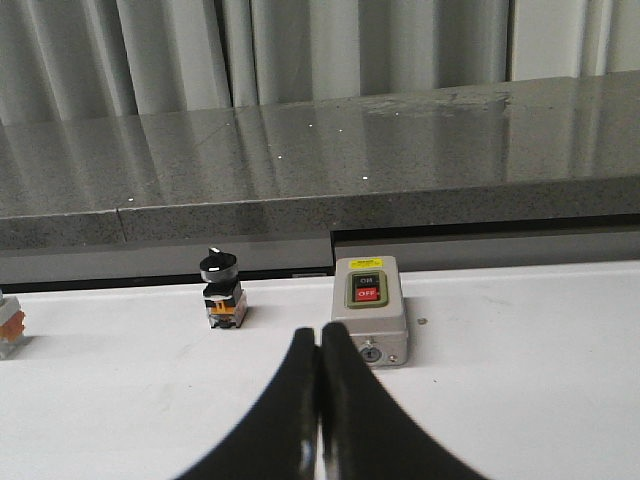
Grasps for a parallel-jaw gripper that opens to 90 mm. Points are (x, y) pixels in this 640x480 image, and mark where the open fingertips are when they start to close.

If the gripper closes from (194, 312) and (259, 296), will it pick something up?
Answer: No

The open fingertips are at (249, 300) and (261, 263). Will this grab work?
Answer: No

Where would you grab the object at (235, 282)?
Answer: [[192, 289], [252, 276]]

